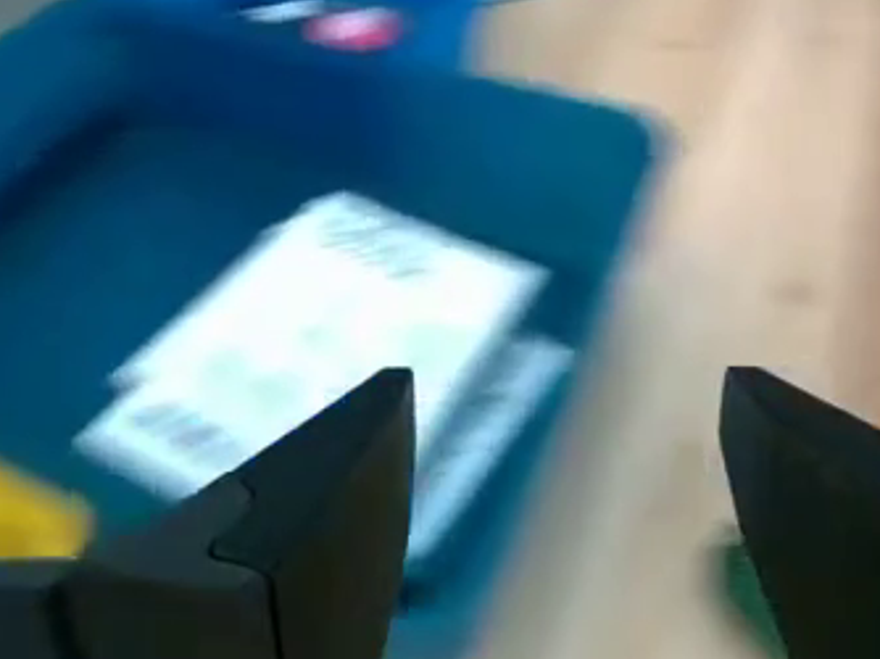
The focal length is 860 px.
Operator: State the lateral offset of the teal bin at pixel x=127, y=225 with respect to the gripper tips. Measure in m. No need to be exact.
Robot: left by 0.16 m
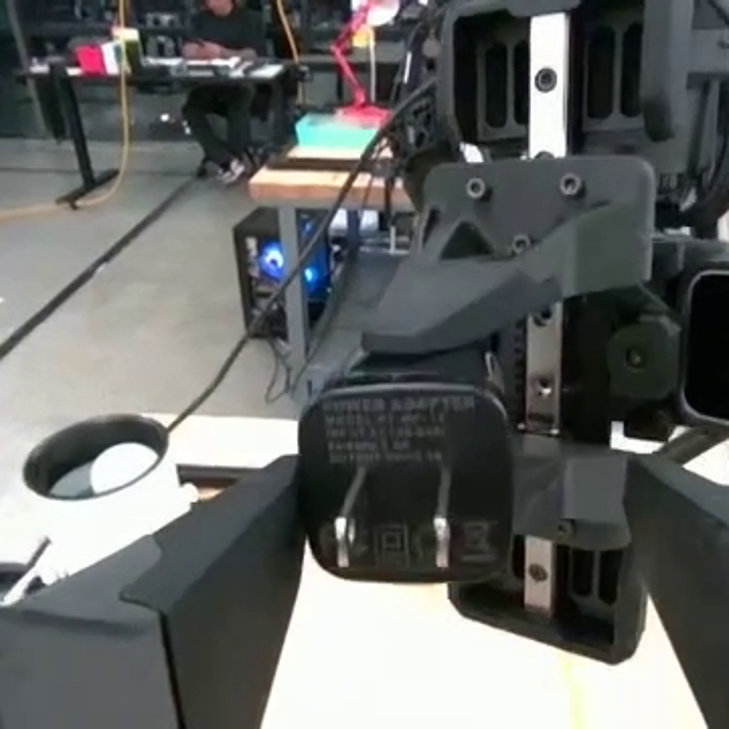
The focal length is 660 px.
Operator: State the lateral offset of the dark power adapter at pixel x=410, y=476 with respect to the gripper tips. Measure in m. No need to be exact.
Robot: left by 0.01 m
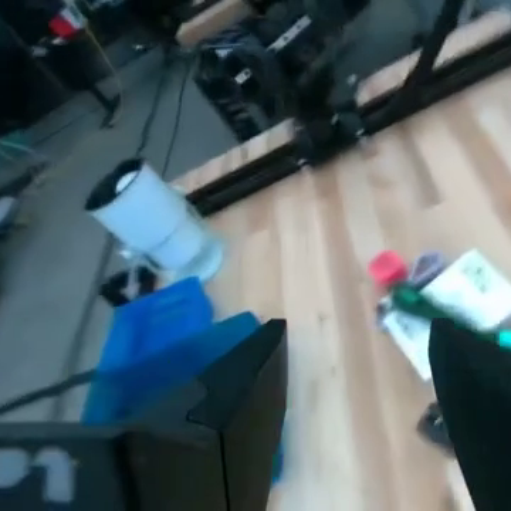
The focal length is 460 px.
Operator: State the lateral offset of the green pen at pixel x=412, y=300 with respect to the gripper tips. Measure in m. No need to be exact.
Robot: right by 0.08 m
